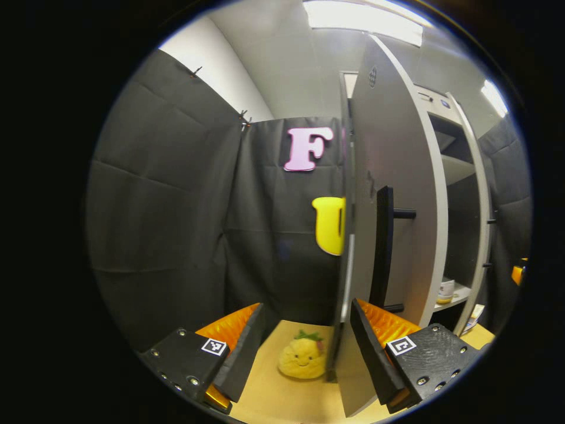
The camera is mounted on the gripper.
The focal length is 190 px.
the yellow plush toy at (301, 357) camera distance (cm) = 43.7
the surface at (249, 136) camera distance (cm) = 128.3
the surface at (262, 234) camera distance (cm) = 113.1
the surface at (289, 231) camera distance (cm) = 108.0
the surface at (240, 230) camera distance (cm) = 118.0
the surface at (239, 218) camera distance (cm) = 119.6
